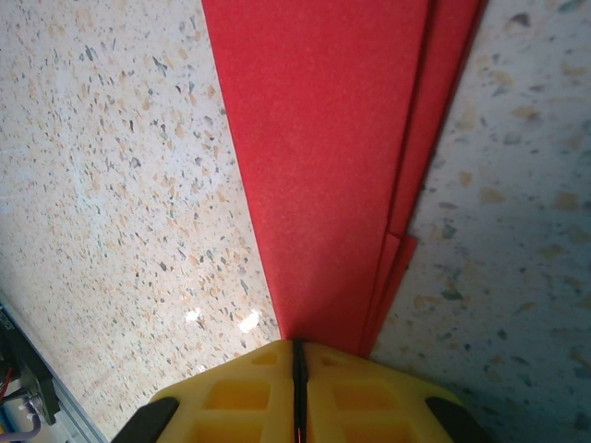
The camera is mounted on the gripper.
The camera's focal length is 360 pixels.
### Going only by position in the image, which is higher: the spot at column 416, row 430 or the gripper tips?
the gripper tips

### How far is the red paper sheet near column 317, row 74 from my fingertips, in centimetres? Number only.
6.8

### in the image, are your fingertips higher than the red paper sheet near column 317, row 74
no

